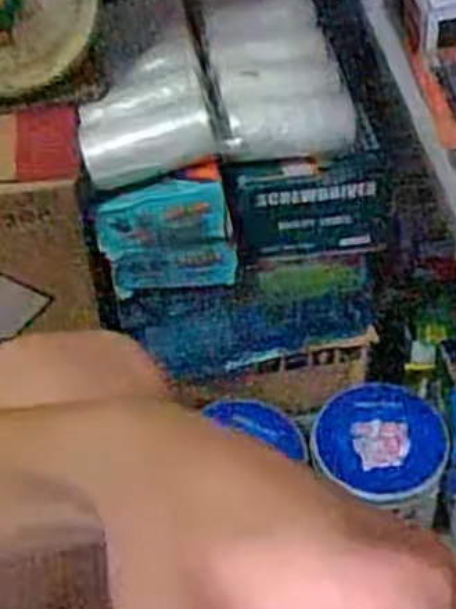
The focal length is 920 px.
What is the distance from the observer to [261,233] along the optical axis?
0.687m

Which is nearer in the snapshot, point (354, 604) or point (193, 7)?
point (354, 604)

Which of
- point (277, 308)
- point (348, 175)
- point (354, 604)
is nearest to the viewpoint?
point (354, 604)

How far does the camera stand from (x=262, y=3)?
0.736m

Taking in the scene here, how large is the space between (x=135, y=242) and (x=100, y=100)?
0.338 feet

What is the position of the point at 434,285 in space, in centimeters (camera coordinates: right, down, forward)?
(16.9, -1.6, 74.1)

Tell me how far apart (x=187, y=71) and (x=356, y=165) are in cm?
14.8

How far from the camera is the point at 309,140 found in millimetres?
650

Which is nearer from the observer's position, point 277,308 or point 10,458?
point 10,458

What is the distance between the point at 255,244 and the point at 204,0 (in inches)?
8.57

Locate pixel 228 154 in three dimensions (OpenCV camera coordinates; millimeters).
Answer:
(1, -104, 637)

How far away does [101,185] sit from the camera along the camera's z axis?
2.131 feet

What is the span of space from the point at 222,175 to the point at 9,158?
0.159 meters

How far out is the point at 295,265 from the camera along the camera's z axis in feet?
2.354

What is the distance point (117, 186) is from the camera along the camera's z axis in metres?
0.650

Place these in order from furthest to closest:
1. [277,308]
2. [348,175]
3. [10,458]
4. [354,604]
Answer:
[277,308], [348,175], [10,458], [354,604]

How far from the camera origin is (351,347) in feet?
2.550

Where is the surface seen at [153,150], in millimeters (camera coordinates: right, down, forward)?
(-51, -107, 641)

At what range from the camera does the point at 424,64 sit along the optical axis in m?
0.685

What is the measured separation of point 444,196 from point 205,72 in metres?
0.201

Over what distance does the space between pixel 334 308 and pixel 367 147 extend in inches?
5.87

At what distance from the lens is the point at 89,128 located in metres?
0.652

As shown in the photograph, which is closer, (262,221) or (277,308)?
(262,221)
